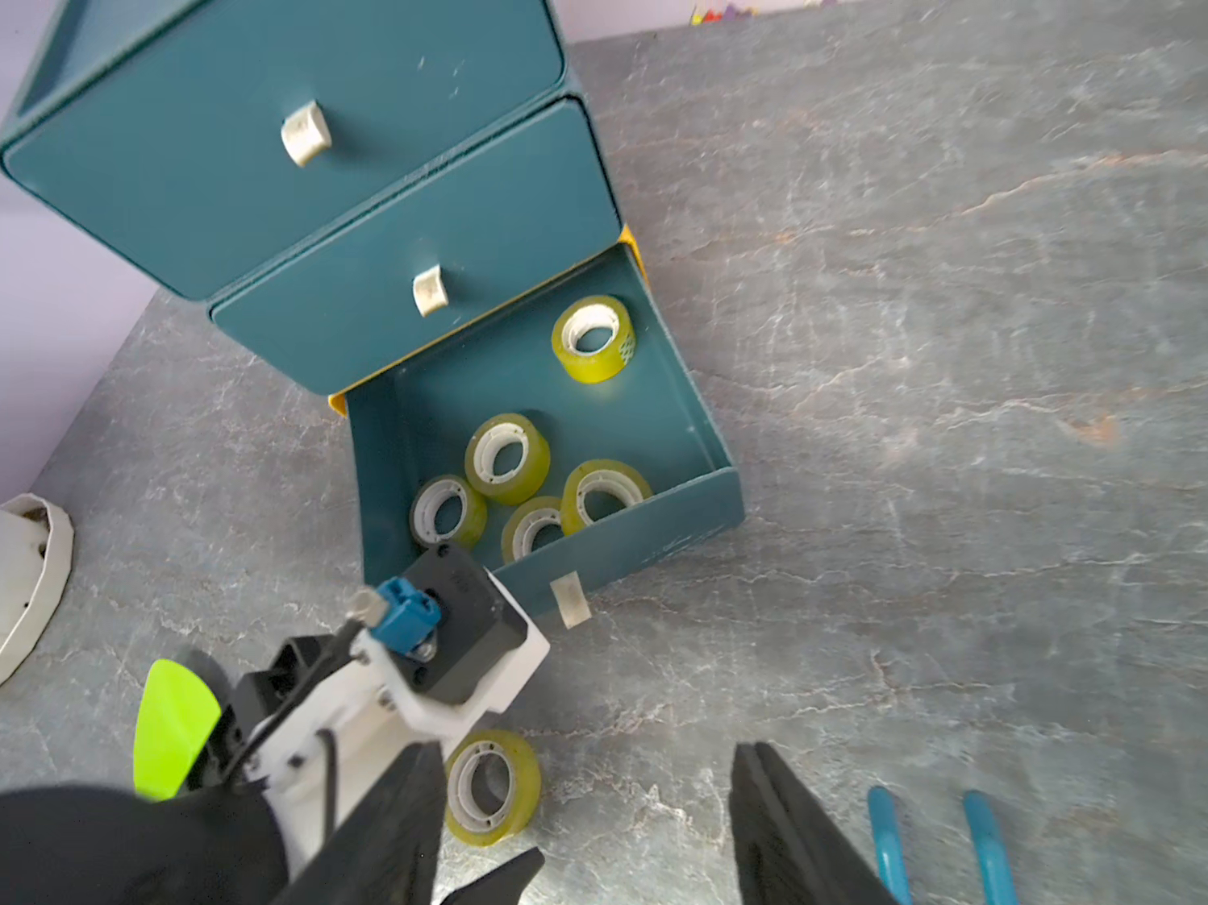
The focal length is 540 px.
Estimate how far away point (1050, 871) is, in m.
0.194
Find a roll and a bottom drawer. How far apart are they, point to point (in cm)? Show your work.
Roll: pixel (590, 313), depth: about 33.7 cm
Bottom drawer: pixel (639, 417), depth: about 31.7 cm
Difference across the image: about 6.8 cm
Depth difference = 33.7 - 31.7 = 2.0 cm
Total distance = sqrt(difference across the image^2 + depth difference^2) = sqrt(6.8^2 + 2.0^2) = 7.1 cm
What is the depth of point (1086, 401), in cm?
24.6
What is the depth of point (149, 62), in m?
0.165
